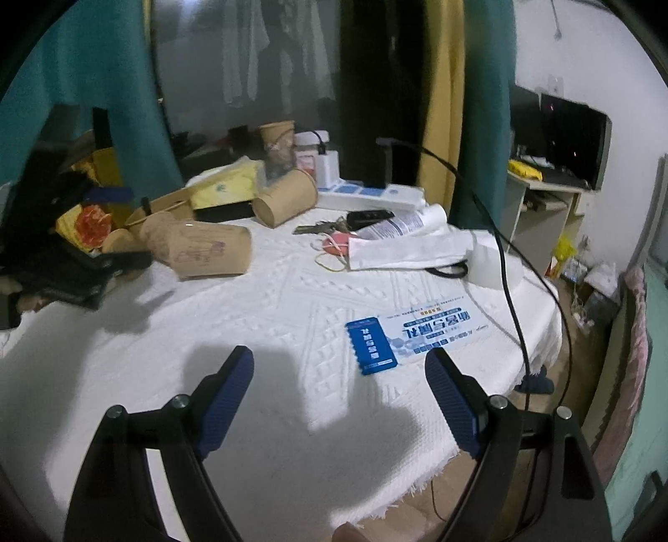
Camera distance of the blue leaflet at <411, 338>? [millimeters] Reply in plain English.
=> Measured from the camera, the blue leaflet at <411, 338> is 200 mm away.
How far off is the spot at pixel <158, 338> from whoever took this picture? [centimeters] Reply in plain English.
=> From the viewpoint of this photo, the spot at pixel <158, 338> is 21.5 cm away.
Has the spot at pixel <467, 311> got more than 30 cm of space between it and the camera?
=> no
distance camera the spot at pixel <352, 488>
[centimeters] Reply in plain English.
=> From the lens, the spot at pixel <352, 488> is about 11.6 cm away.
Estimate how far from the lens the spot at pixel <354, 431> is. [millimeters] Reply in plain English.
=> The depth of the spot at pixel <354, 431> is 146 mm.
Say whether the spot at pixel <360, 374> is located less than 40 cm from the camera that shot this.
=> yes
